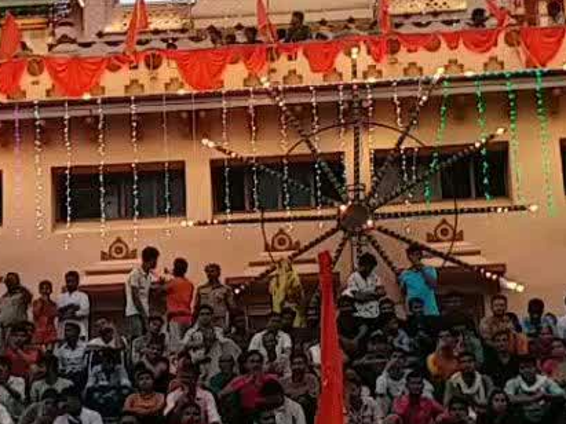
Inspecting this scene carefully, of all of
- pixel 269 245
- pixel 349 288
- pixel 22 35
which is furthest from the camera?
pixel 22 35

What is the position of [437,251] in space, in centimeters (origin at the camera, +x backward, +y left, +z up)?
(-2376, -234, -60)

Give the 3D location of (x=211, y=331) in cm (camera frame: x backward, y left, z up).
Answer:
(-1815, 84, -139)

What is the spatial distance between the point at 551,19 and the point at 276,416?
752 inches

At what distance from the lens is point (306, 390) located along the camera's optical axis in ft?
52.9

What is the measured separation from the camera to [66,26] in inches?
1172

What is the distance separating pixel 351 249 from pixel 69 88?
528cm

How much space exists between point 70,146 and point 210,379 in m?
8.91

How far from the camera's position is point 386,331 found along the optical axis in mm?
18104

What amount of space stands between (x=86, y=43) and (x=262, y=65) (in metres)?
4.80

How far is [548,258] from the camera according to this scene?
24.2 meters

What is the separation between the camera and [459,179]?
2486 cm

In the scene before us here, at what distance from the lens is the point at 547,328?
18.7 metres

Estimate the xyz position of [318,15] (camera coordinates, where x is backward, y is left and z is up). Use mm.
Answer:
(-29321, -669, 3684)

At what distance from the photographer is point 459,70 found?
24.6 metres

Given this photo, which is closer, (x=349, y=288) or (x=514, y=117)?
(x=349, y=288)

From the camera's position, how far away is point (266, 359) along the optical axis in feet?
57.8

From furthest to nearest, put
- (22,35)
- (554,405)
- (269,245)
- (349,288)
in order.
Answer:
(22,35), (269,245), (349,288), (554,405)

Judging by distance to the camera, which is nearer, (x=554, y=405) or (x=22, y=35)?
(x=554, y=405)

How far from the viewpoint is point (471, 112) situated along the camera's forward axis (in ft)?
81.4

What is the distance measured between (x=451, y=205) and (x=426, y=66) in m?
2.23

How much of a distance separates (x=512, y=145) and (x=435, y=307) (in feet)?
18.2
